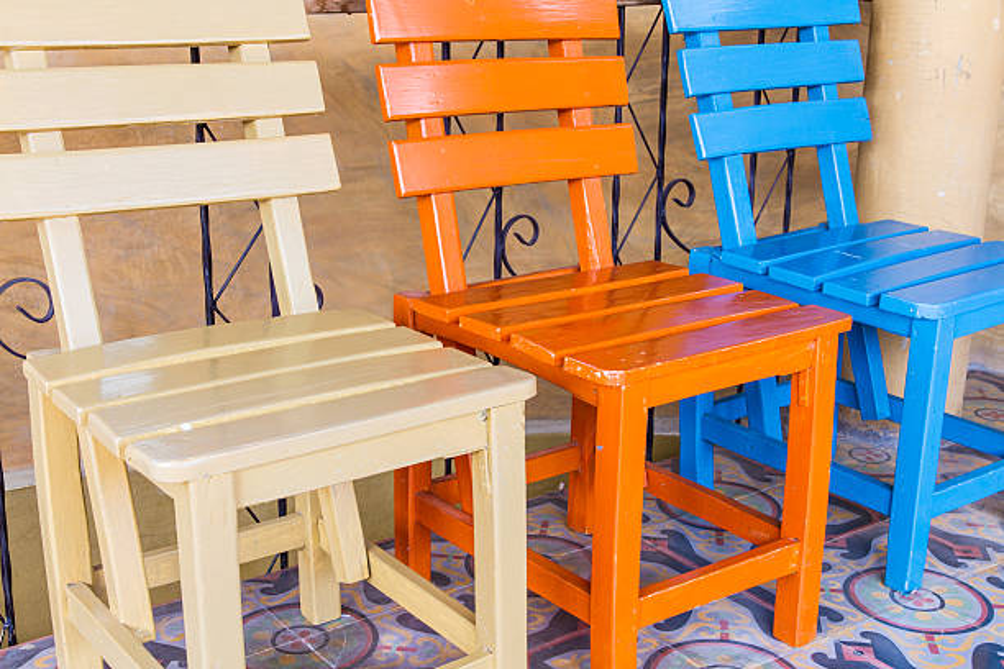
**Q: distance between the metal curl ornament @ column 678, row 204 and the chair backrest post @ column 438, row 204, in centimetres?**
~73.3 cm

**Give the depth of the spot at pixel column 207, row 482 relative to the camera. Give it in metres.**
~1.496 m

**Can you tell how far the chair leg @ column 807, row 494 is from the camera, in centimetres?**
~194.5 cm

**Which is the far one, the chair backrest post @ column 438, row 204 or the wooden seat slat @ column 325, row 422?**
the chair backrest post

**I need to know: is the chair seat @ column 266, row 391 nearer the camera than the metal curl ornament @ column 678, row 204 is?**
yep

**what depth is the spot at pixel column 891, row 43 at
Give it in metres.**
~2.584 m

